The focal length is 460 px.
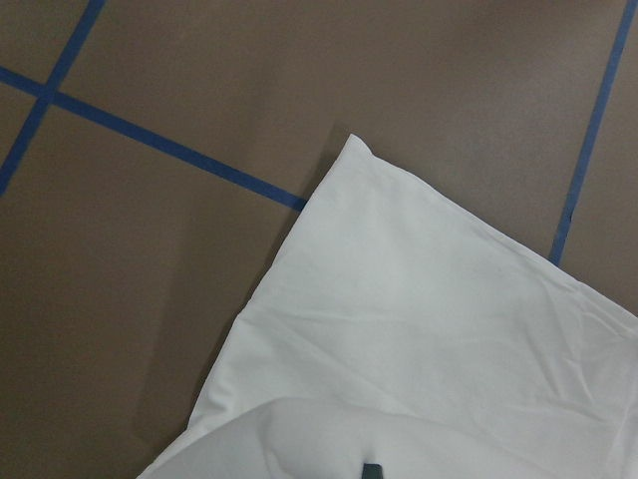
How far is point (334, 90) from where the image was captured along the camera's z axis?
35.9cm

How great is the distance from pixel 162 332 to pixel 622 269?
36.2 cm

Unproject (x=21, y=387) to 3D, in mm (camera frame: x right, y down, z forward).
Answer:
(-197, 96, 305)

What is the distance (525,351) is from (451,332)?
0.202 feet

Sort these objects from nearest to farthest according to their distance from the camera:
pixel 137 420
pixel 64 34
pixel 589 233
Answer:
pixel 137 420 → pixel 64 34 → pixel 589 233

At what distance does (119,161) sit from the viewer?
1.081ft

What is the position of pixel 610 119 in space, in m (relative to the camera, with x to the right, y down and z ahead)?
(0.246, -0.104, 0.391)

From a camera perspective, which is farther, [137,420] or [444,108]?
[444,108]

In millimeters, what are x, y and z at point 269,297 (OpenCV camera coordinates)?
(-36, 40, 333)

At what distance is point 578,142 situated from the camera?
384 mm

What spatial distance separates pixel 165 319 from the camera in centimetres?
32.2

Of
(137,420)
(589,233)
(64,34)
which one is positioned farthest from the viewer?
(589,233)

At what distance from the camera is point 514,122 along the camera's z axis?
0.377 metres

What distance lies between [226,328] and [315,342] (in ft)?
0.210

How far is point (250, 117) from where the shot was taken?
0.347 meters

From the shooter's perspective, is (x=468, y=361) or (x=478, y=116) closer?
(x=468, y=361)

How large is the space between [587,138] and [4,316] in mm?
461

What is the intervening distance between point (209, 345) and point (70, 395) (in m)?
0.096

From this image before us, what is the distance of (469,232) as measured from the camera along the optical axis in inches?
13.98

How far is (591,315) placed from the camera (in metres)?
0.366

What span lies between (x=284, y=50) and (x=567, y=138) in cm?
24.1

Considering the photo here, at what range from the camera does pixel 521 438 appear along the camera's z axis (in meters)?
0.347

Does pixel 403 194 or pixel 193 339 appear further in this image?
pixel 403 194
